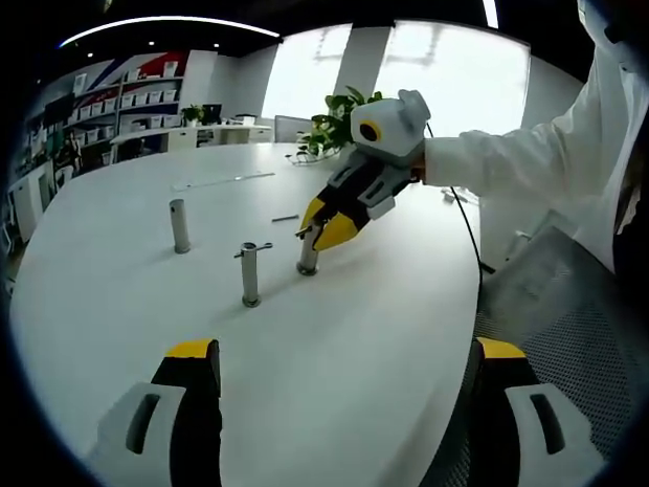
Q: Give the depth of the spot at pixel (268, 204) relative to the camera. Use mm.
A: I'd say 410 millimetres.
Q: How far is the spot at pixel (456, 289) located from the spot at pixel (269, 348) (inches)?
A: Around 10.7 inches.
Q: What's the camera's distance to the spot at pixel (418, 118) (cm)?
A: I'd say 18.0 centimetres.
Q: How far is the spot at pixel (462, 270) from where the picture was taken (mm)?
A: 334 millimetres from the camera.
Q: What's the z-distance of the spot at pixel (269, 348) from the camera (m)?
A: I'd say 0.165 metres.
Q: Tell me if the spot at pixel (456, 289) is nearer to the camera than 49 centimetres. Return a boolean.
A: true
